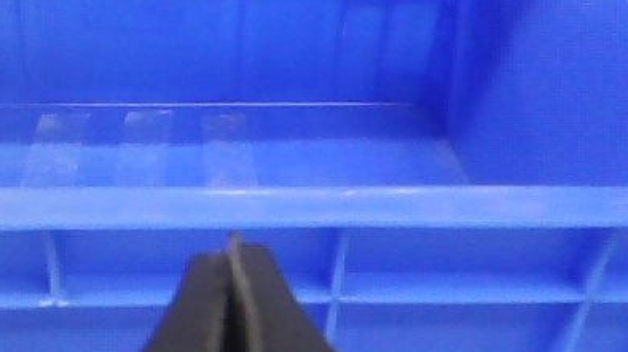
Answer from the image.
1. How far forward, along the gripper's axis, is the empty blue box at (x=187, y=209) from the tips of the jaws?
5.4 centimeters
